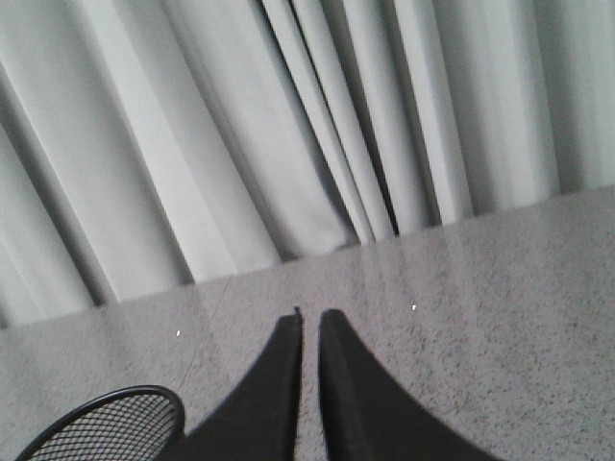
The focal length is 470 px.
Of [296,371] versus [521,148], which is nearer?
[296,371]

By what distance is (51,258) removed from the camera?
67.9 centimetres

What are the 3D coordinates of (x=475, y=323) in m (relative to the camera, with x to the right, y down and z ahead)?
(0.139, 0.087, 0.402)

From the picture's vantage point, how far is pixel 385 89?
22.83 inches

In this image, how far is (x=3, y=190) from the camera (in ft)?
2.10

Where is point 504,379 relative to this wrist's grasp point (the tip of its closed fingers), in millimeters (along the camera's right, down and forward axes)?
(134, 79, 214)

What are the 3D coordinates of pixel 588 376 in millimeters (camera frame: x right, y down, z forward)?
(182, 102, 312)

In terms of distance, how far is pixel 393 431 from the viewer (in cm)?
6.6

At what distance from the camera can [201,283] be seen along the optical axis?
2.196ft

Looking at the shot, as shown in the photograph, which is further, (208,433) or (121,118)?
(121,118)

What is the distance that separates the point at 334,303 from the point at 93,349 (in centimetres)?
30.2

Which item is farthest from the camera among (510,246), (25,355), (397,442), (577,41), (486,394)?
(25,355)

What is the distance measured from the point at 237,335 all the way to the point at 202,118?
11.19 inches

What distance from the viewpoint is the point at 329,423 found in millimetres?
82

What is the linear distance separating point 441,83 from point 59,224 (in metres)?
0.56

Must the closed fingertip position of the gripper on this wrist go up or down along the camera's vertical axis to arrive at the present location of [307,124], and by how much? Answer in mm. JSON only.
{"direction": "up", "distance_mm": 156}

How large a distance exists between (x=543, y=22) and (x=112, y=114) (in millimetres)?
548

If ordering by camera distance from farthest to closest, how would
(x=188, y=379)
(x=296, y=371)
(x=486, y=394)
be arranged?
(x=188, y=379), (x=486, y=394), (x=296, y=371)

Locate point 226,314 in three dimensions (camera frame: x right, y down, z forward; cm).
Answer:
(-10.0, 11.1, 55.5)

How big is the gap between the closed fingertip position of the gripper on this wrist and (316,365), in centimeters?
30.7

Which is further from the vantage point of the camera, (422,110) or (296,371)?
(422,110)

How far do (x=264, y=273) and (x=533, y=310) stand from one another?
35.1 cm

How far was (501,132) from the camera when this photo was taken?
606 mm

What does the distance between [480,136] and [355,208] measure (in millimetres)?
187

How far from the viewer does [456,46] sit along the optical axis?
576mm

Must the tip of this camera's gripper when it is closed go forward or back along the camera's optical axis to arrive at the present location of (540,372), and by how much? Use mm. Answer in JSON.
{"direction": "forward", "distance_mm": 211}

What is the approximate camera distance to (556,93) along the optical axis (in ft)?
1.91
